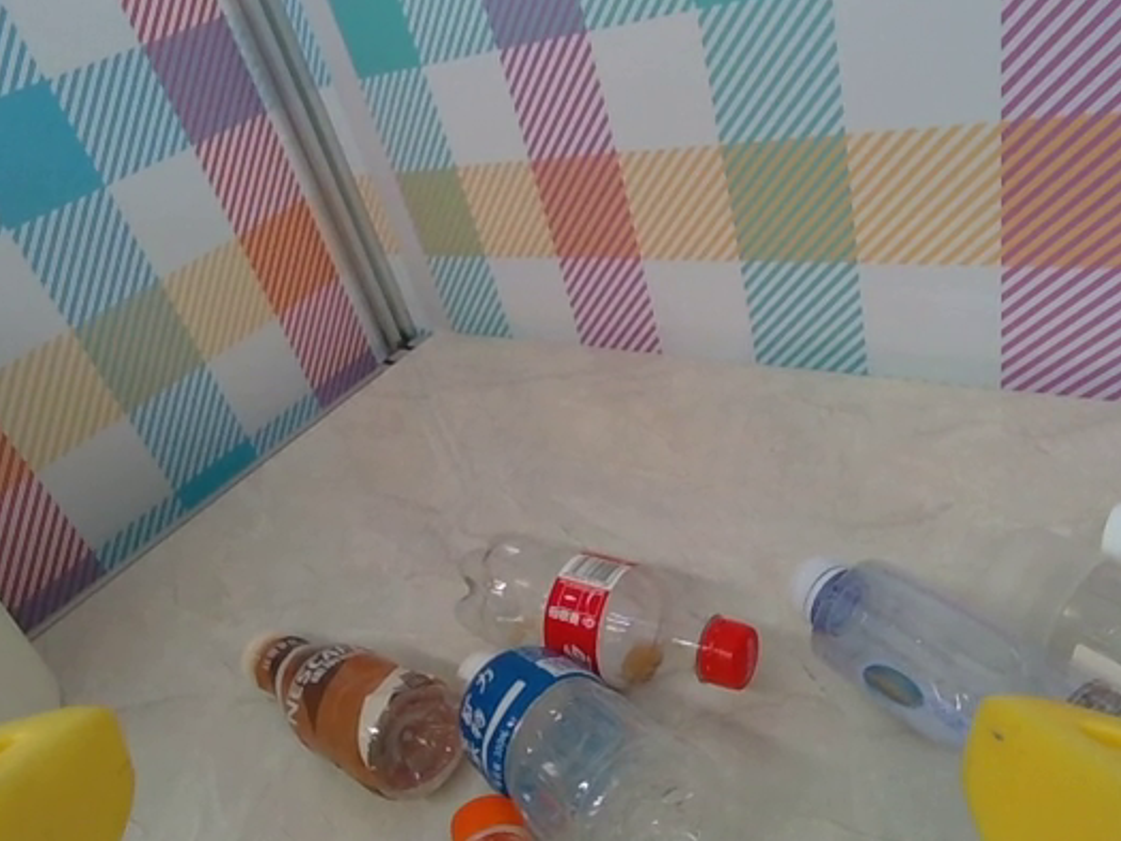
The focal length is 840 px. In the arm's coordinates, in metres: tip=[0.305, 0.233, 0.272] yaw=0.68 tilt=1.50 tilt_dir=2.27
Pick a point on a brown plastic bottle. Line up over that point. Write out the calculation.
Brown plastic bottle: at (361, 709)
Where the gripper would land: below the image
Error right in the image: about -0.138 m
Error up in the image: about 0.199 m
Image right, in the arm's axes = (cos(yaw), sin(yaw)) = (cos(0.68), sin(0.68)) = (0.778, 0.629)
Image up, in the arm's axes = (-sin(yaw), cos(yaw)) = (-0.629, 0.778)
Move = error right * image right + error up * image up = -0.138 * (0.778, 0.629) + 0.199 * (-0.629, 0.778) = (-0.233, 0.068) m
Target = tip + move = (0.305, 0.233) + (-0.233, 0.068) = (0.072, 0.301) m
Distance to move = sqrt((-0.233)^2 + 0.068^2) = 0.243 m
Lined up to begin with (within 0.02 m)? 0.243 >= 0.02, so no
